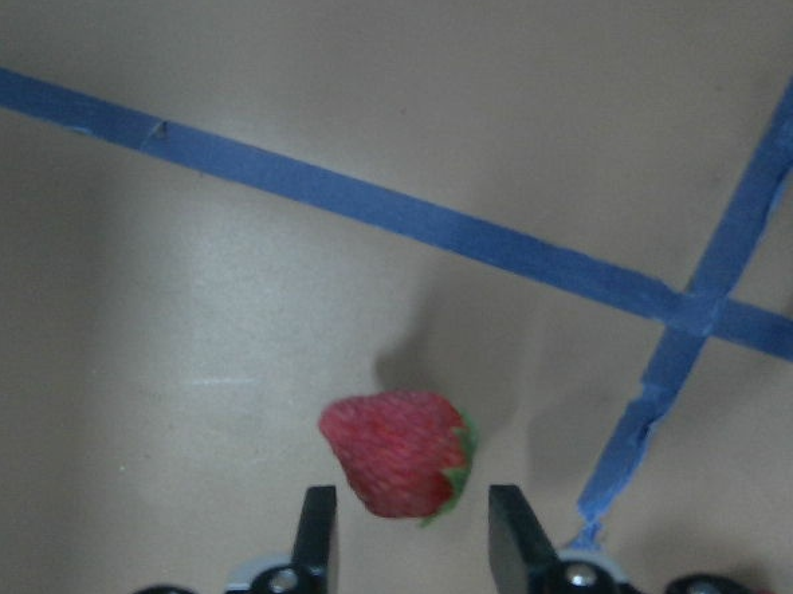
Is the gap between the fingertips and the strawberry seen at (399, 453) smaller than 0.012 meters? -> no
